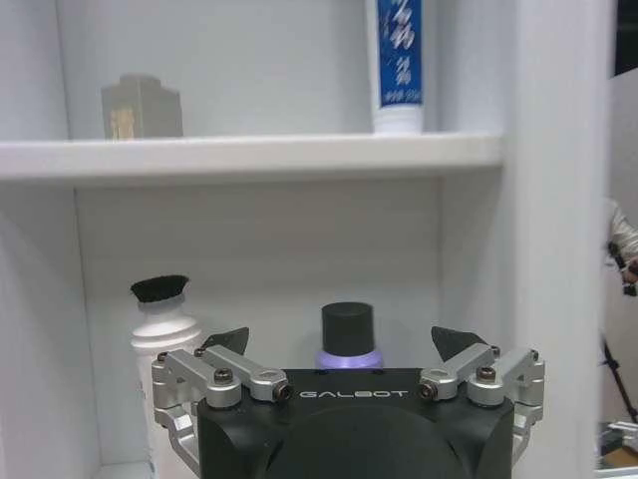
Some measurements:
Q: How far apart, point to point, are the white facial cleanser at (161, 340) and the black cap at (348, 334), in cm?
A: roughly 10.8cm
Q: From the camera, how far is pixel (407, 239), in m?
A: roughly 0.302m
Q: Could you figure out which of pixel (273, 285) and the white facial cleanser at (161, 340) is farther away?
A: pixel (273, 285)
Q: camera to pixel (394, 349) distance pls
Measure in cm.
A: roughly 30.9cm
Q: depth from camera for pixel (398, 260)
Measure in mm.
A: roughly 303mm
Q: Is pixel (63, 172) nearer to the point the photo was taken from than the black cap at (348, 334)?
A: yep
